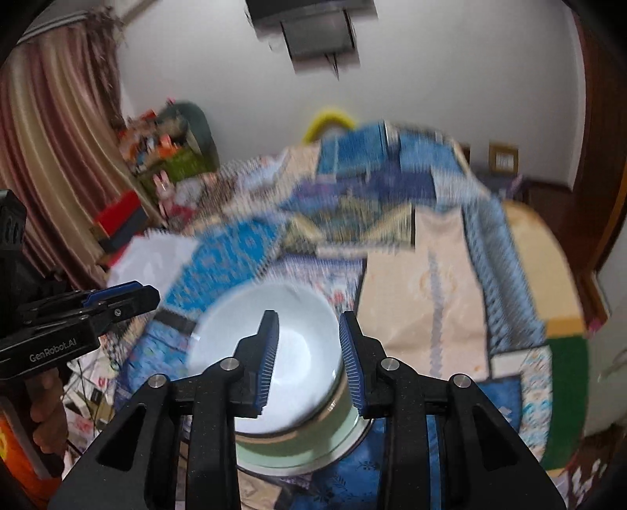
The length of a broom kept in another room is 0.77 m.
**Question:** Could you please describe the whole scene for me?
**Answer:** Two black gripper fingers reach toward a stack of dishes, with a white one on top and a pale green one beneath, on a surface covered in patchwork fabric. To the left are striped curtains, a pile of colourful items and part of a hand near a black device. A pale wall with a dark device mounted on it is in the background, and there is a brown door frame to the right.

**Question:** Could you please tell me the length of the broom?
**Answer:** 0.77 m

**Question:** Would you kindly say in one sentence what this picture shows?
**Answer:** The picture shows a black two-fingered gripper in front of stacked dishes on a patchwork-covered surface in a room.

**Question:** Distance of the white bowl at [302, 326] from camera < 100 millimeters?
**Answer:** no

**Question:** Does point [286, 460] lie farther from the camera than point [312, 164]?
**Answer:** no

